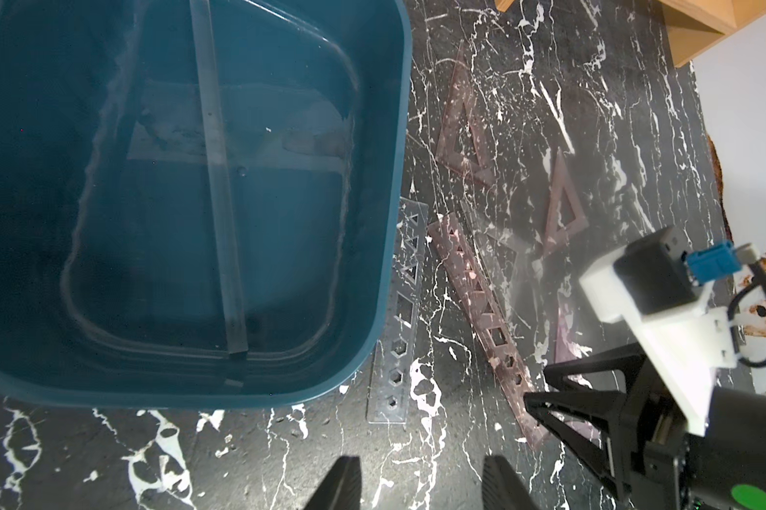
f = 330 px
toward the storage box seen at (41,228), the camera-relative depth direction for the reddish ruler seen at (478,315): closer
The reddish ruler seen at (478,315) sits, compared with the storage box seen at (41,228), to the right in the photo.
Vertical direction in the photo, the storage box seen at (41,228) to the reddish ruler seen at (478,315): down.
